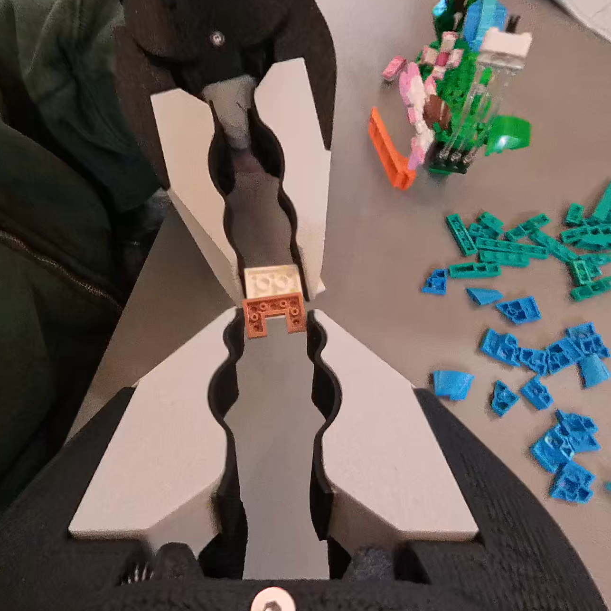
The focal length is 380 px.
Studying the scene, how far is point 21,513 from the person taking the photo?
0.193 ft

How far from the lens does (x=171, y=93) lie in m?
0.17

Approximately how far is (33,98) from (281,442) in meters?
0.28

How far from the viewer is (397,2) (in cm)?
38.8

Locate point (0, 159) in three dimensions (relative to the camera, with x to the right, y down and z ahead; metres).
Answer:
(-0.172, -0.079, 0.212)

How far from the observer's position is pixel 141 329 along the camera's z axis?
0.24m

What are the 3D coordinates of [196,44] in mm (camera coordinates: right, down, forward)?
(-47, -107, 171)

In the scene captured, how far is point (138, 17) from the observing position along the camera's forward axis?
17.0cm

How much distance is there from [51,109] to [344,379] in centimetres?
28.2

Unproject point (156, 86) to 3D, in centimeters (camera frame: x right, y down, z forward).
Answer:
(-6.5, -9.1, 17.1)

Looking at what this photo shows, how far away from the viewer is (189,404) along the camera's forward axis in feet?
0.28

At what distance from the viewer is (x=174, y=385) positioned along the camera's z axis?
9.2 cm

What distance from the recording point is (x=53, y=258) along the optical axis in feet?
0.79

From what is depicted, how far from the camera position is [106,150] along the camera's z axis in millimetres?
288
